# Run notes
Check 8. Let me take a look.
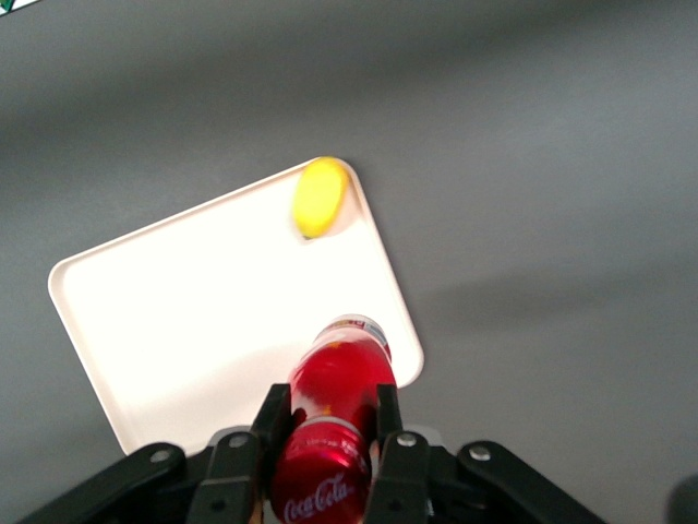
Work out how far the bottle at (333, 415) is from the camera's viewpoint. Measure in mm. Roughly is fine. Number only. 131
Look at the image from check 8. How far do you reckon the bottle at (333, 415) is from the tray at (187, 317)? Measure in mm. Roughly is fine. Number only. 392
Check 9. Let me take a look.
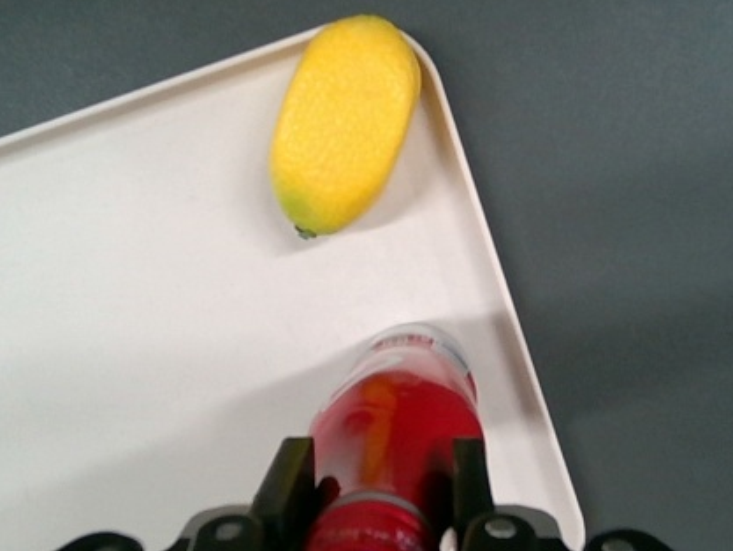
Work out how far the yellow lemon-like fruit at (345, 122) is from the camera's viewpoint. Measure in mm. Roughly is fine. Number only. 238
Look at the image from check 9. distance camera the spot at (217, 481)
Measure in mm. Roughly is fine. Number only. 309
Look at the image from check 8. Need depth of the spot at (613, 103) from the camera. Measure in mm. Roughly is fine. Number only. 422
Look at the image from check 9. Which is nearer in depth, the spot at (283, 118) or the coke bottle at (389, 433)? coke bottle at (389, 433)
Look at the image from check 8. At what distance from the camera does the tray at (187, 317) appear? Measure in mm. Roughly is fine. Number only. 478
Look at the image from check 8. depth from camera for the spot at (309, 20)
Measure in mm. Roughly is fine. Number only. 428
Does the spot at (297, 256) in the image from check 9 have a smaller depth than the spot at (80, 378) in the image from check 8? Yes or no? Yes
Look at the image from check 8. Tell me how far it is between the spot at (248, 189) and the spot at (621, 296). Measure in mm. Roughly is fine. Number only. 418
